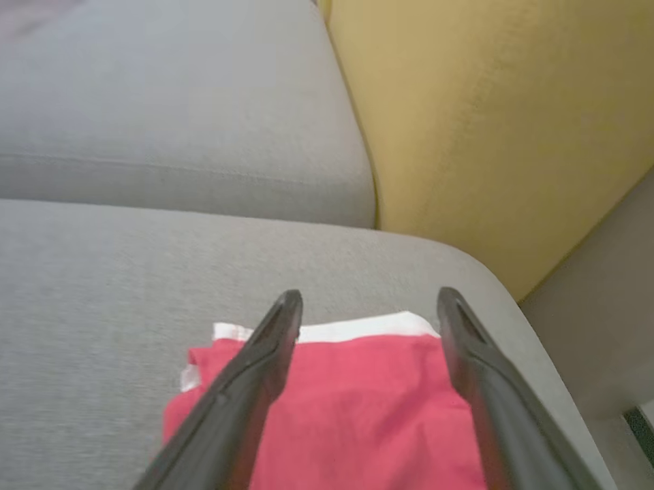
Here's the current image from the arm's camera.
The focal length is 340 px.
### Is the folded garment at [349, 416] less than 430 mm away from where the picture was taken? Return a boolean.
true

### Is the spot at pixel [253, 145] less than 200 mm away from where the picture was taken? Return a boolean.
false

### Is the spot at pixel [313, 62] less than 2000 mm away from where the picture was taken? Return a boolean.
true

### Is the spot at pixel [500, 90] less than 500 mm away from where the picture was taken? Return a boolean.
true

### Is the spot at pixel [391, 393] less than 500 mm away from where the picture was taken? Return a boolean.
true

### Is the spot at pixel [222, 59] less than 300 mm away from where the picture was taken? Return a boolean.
false

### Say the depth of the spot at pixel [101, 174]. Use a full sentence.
Measured from the camera, the spot at pixel [101, 174] is 409 mm away.

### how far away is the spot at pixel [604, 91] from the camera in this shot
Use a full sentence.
The spot at pixel [604, 91] is at a depth of 313 mm.

